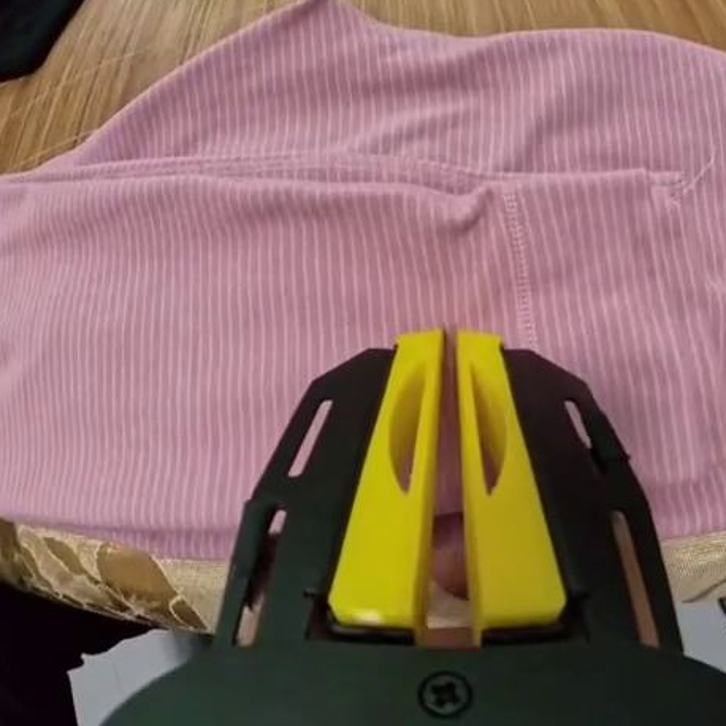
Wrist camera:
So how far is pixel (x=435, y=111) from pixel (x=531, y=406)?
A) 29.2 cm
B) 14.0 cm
B
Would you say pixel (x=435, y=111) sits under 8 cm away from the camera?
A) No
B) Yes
A
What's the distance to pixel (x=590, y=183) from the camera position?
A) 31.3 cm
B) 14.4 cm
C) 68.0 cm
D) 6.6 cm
B
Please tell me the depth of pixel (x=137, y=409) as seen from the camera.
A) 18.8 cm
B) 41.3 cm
A
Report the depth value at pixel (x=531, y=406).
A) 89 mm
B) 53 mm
A
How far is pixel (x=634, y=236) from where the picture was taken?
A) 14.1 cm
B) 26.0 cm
A
